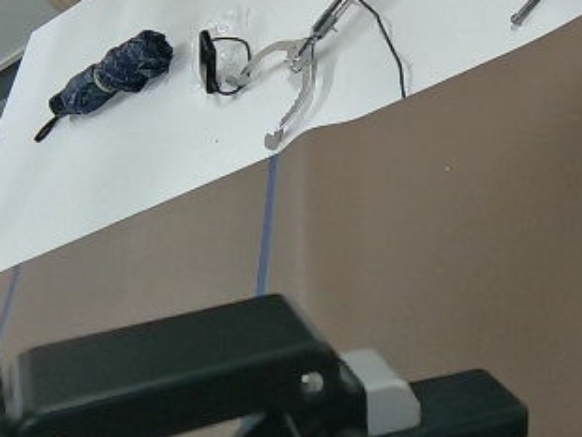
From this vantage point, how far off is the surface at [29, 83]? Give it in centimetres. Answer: 160.8 cm.
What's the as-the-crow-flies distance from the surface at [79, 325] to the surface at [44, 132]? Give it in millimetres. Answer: 601 mm.
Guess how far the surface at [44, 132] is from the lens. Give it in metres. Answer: 1.438 m.
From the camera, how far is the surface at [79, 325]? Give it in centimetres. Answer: 92.3 cm.
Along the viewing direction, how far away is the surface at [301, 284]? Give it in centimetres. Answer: 73.4 cm.
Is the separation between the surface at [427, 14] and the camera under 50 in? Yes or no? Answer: Yes.
